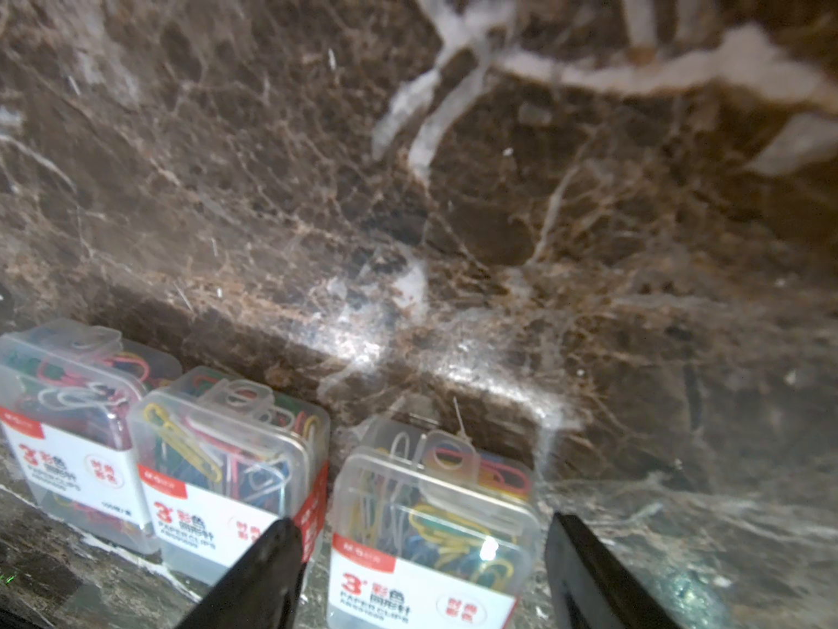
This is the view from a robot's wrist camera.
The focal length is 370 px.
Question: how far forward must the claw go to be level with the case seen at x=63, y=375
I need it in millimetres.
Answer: 26

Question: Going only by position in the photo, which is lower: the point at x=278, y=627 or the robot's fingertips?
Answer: the point at x=278, y=627

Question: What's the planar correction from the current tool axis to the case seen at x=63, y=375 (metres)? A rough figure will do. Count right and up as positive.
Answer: -0.11, 0.03

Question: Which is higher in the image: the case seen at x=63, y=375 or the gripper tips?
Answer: the case seen at x=63, y=375

